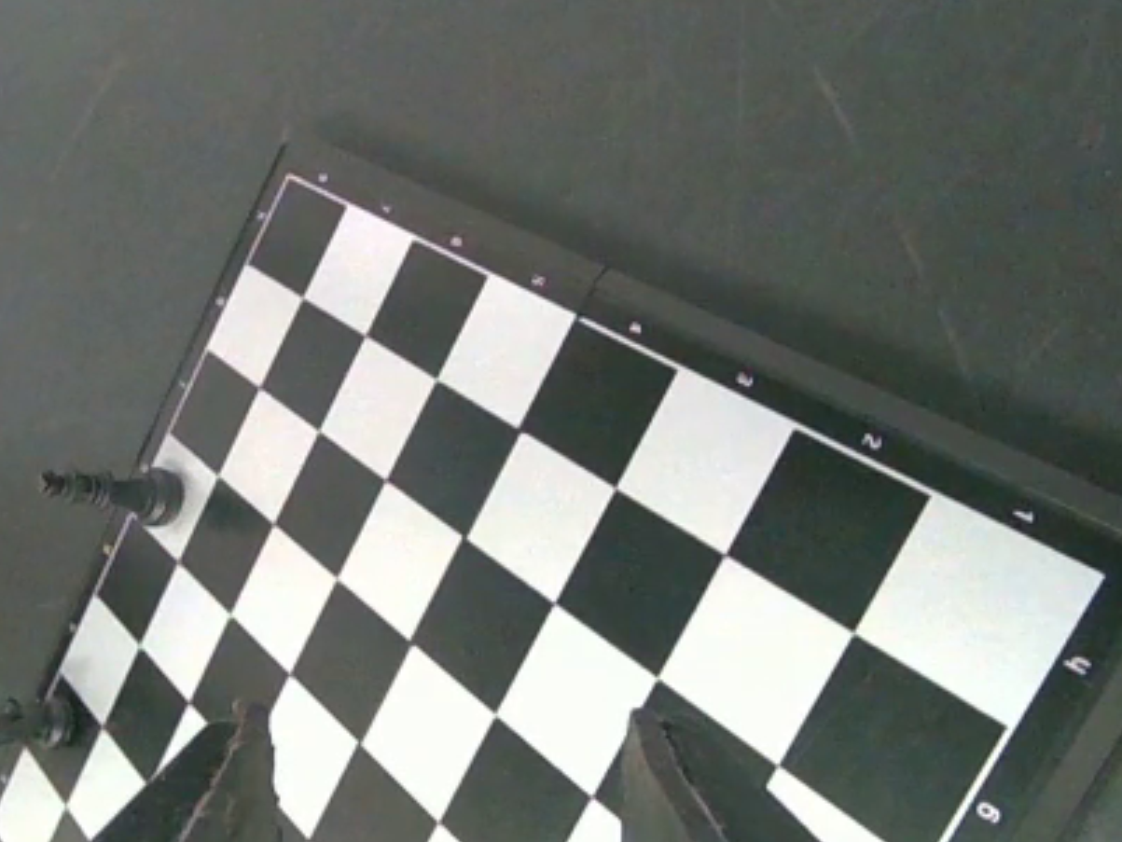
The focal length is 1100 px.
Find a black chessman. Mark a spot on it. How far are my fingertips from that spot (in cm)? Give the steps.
Where the fingertips would meet: at (448, 773), depth ≈ 9.6 cm
Black chessman: at (152, 493), depth ≈ 35.2 cm
Ahead = object depth - fingertip depth = 35.2 - 9.6 = 25.6 cm
Right of the fingertips ≈ -8.8 cm
Down from the fingertips ≈ -0.1 cm
Total distance = √(ahead² + right² + down²) = √(25.6² + (-8.8)² + (-0.1)²) = 27.1 cm
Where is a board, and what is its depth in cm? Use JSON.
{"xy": [513, 502], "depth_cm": 27.6}
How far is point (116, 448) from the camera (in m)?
0.41
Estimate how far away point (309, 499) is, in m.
0.32
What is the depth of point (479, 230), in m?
0.30
